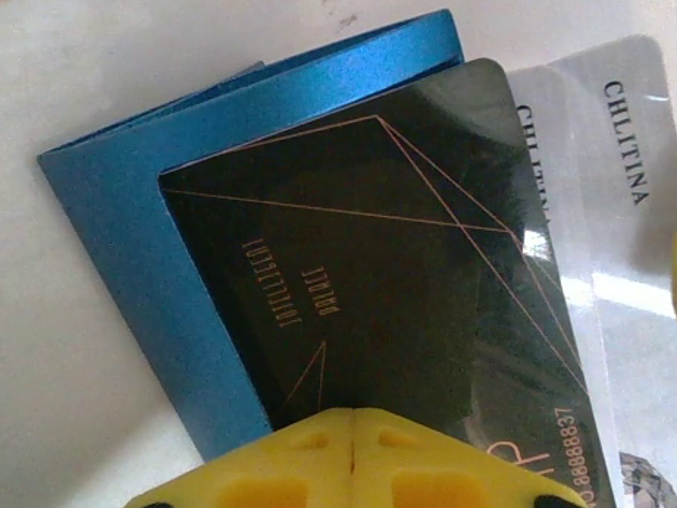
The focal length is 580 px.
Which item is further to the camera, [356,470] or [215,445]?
[215,445]

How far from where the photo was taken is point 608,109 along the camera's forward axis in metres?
0.08

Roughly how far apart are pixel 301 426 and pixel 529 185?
47 mm

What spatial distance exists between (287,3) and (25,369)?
0.257 feet

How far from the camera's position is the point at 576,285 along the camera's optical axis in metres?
0.09

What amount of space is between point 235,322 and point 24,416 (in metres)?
0.04

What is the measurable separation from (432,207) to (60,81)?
0.06m

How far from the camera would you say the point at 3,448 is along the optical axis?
8.5 centimetres

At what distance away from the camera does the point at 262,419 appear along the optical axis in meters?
0.09

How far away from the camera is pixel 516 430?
92 mm

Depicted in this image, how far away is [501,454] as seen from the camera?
94mm

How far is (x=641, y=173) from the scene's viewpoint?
0.282ft

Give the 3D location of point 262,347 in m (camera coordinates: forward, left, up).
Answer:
(0.084, 0.011, -0.013)

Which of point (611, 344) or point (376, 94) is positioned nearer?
point (376, 94)

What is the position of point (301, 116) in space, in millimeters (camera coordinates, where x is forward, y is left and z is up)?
(73, 5, 17)

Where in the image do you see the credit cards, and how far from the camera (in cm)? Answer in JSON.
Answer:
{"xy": [373, 269], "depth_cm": 8.1}

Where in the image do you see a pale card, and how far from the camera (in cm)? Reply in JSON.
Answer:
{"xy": [623, 166], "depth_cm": 8.5}

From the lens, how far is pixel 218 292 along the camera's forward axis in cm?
8.0
